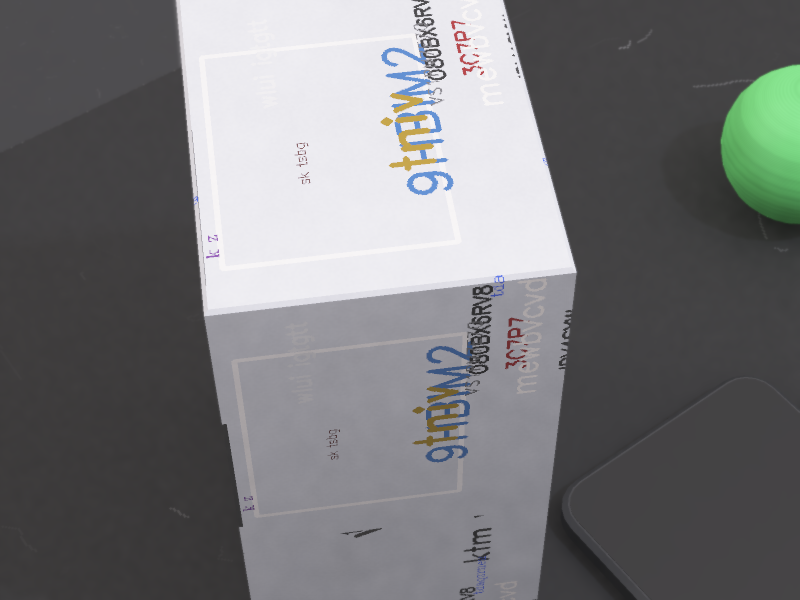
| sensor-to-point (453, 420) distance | 33.1 cm |
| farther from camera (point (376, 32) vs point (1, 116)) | Point (1, 116) |
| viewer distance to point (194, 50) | 33.4 cm |
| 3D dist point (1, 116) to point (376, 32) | 114.6 cm |
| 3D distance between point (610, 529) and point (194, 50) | 17.0 cm |
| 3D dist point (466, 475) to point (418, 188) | 6.9 cm |
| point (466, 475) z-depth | 34.8 cm |
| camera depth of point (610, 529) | 42.3 cm |
